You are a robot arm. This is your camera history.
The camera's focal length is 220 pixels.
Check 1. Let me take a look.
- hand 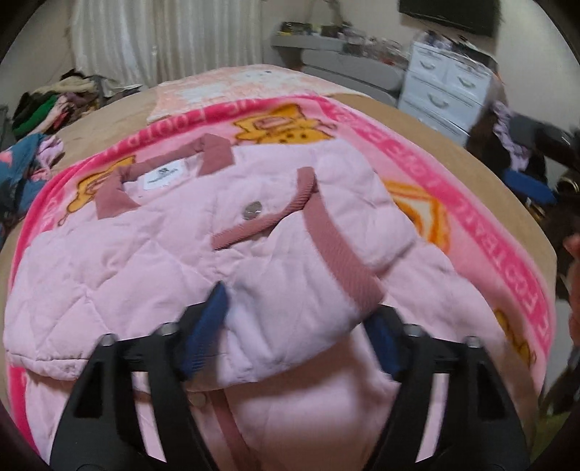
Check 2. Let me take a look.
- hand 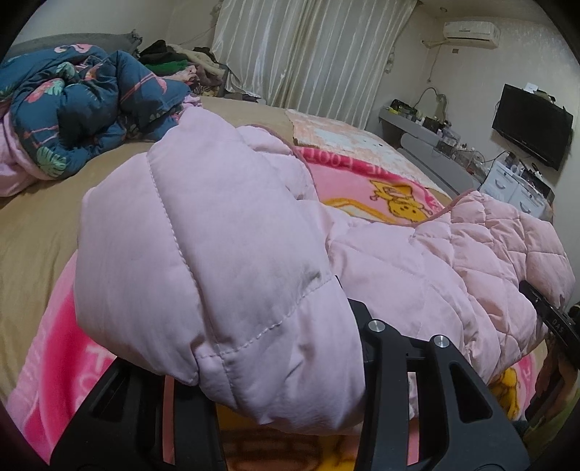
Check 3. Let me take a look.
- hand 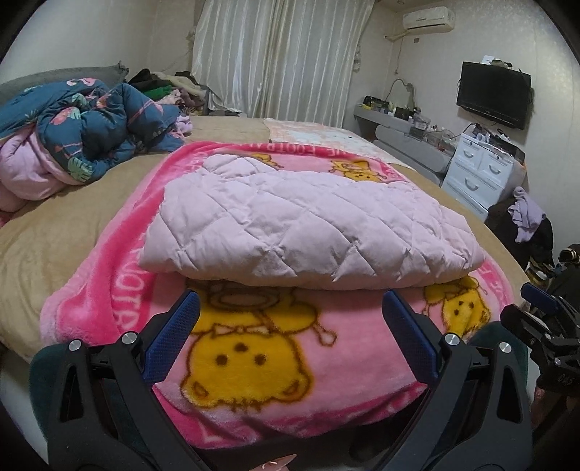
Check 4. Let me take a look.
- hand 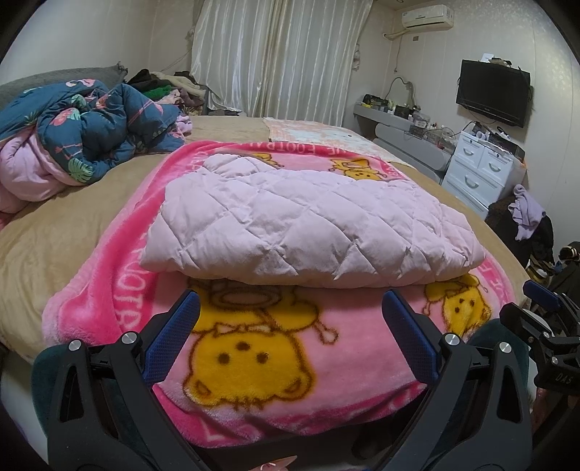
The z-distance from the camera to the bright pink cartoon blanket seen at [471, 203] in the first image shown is 0.308 metres.
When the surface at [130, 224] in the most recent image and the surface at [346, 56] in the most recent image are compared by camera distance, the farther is the surface at [346, 56] in the most recent image.
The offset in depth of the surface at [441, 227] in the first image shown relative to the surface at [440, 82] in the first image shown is -0.589 metres.
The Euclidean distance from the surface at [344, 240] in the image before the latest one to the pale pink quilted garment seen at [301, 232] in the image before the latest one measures 0.057 metres.
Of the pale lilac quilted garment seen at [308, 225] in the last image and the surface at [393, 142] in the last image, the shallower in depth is the pale lilac quilted garment seen at [308, 225] in the last image.
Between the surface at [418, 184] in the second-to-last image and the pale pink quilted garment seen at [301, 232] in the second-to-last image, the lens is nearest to the pale pink quilted garment seen at [301, 232] in the second-to-last image.
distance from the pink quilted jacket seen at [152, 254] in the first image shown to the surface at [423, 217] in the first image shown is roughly 0.325 metres
